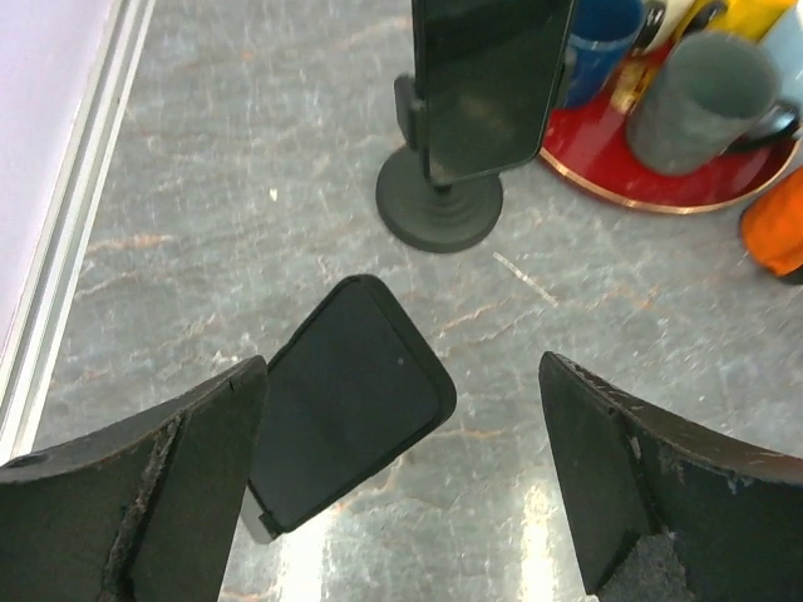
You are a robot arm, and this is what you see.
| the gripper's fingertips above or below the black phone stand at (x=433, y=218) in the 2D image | Below. |
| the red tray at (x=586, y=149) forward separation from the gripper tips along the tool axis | 32.3 cm. |
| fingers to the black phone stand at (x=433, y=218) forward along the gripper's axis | 23.8 cm. |
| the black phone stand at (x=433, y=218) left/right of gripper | Right. |
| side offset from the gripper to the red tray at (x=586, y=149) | Right 16.9 cm. |
